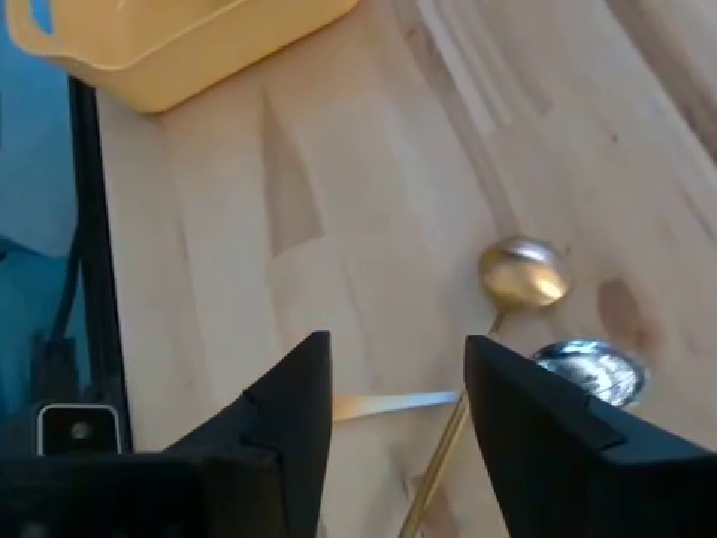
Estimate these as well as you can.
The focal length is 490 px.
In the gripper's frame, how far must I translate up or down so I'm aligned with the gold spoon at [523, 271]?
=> 22 mm down.
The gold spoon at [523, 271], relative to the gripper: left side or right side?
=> Right.
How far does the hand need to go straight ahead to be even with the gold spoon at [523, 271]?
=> 109 mm.
